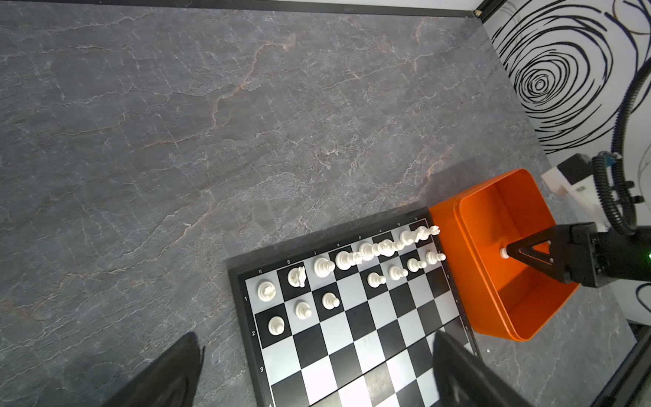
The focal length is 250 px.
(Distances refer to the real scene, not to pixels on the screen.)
The direct distance between the point at (67, 238) and the point at (156, 293) works out to 3.6 inches.
The direct distance between the point at (468, 61) and the point at (169, 182) works out to 23.4 inches.
The direct distance between the point at (408, 331) and the point at (612, 379) works out to 17.3 inches.
The distance between the lens and the point at (169, 182) is 10.3 inches.
Of the two, the point at (156, 293) and the point at (408, 331), the one nearest the camera is the point at (156, 293).
From the viewpoint of this photo, the point at (573, 132) is 21.7 inches away.
